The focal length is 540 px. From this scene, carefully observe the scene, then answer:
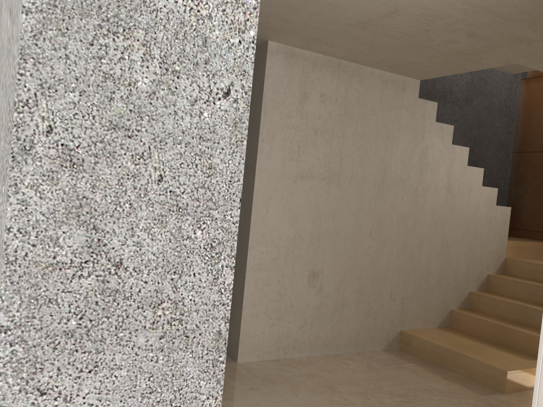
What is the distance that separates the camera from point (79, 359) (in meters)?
0.45

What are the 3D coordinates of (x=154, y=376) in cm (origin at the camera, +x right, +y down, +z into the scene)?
(-11, 16, 48)

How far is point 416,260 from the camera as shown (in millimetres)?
5046

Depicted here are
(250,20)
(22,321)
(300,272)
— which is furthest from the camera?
(300,272)

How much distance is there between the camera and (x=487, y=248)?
218 inches

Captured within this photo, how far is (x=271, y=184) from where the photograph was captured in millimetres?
4208

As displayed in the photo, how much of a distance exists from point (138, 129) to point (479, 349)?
15.5 ft

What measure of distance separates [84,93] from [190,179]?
0.12 m

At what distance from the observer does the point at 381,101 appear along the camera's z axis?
15.4 feet

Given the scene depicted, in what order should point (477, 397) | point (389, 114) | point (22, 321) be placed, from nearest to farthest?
1. point (22, 321)
2. point (477, 397)
3. point (389, 114)

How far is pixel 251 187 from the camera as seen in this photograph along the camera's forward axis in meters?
4.17

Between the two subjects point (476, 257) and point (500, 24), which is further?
point (476, 257)

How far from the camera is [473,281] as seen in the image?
5.46 meters

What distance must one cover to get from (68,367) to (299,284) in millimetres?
4009

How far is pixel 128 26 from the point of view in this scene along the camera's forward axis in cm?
45

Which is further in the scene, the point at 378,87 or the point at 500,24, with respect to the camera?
the point at 378,87

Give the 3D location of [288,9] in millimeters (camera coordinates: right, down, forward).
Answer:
(105, -1211, 3378)

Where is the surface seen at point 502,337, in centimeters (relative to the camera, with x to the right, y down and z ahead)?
(209, 121, 480)

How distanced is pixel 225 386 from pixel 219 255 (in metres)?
3.38

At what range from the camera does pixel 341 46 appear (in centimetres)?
408

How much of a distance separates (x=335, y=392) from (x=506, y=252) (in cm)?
295

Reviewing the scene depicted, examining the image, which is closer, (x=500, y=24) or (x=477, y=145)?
(x=500, y=24)

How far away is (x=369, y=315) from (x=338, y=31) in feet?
8.16
